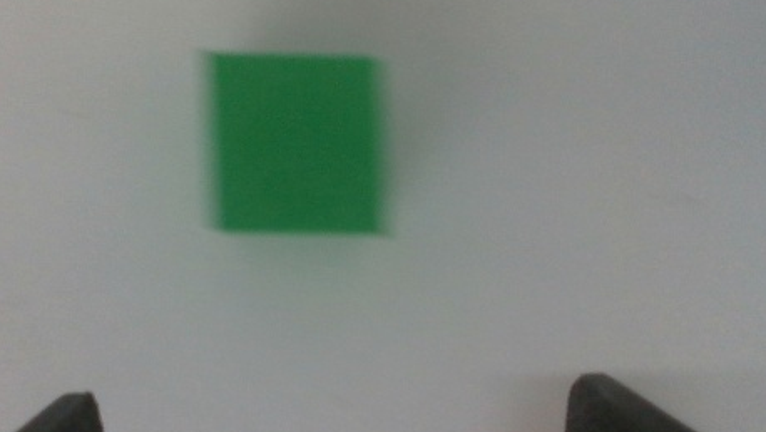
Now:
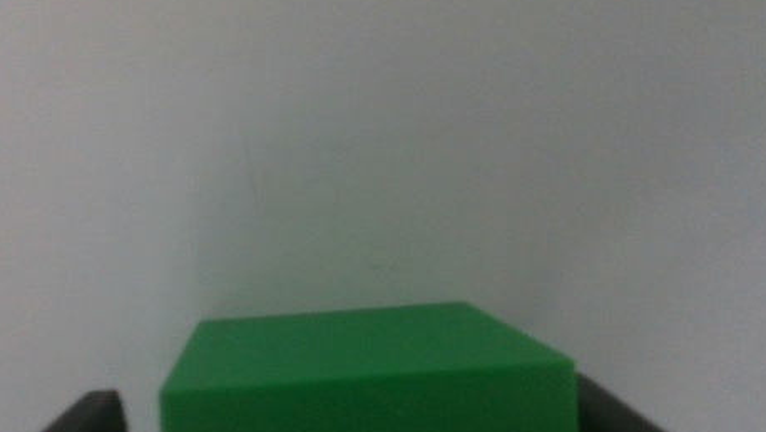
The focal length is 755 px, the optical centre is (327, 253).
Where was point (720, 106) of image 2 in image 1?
[538, 8]
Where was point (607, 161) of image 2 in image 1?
[470, 35]
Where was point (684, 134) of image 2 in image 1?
[516, 23]
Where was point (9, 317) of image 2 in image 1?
[122, 94]
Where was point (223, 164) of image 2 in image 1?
[248, 18]
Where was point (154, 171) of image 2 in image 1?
[209, 18]
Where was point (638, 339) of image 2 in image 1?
[479, 139]
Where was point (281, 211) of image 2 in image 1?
[279, 48]
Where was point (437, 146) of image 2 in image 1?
[371, 18]
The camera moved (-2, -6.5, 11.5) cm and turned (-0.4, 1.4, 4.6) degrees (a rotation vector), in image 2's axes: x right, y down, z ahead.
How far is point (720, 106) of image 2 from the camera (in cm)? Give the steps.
Match in image 1: (538, 8)
Lens distortion: small
Corrected for the turn = (538, 8) rotated by (0.4, -1.4, -4.6) degrees = (498, -12)
Parallax in x = 498 - 720 = -222 px
Pixels from centre = 498 - 327 = 171 px
Depth = (focal length × move right - pixels from centre × move ahead) / parallax = (755 × (-2) - 171 × 11.5) / (-222) = (-1510 - 1966.5) / (-222) = -3476.5 / (-222) = 15.7 cm
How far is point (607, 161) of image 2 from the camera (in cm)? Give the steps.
Match in image 1: (470, 35)
Lens distortion: small
Corrected for the turn = (470, 35) rotated by (0.4, -1.4, -4.6) degrees = (433, 20)
Parallax in x = 433 - 607 = -174 px
Pixels from centre = 433 - 327 = 106 px
Depth = (focal length × move right - pixels from centre × move ahead) / parallax = (755 × (-2) - 106 × 11.5) / (-174) = (-1510 - 1219) / (-174) = -2729 / (-174) = 15.7 cm
